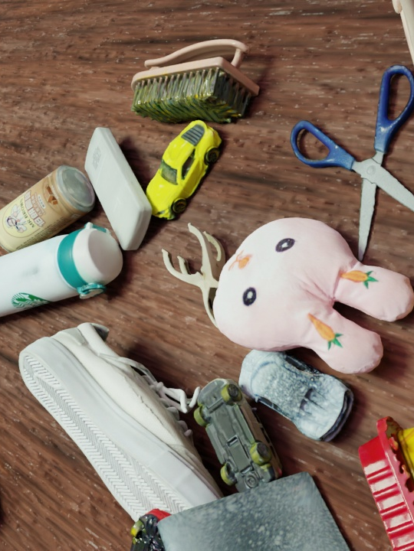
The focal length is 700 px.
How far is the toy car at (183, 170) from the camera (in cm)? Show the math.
Endpoints: (212, 127), (154, 216)
True size ≈ 10.5 cm
Apparent size = √((212 - 154)² + (216 - 127)²) = 106 px
Depth = focal length · true size / apparent size = 700 · 10.5 / 106 = 69.3 cm
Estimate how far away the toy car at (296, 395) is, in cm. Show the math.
Endpoints: (241, 366), (346, 419)
True size ≈ 9.0 cm
Apparent size = √((346 - 241)² + (419 - 366)²) = 118 px
Depth = focal length · true size / apparent size = 700 · 9.0 / 118 = 53.4 cm
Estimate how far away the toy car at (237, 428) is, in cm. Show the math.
Endpoints: (208, 382), (258, 486)
True size ≈ 8.9 cm
Apparent size = √((258 - 208)² + (486 - 382)²) = 115 px
Depth = focal length · true size / apparent size = 700 · 8.9 / 115 = 54.2 cm
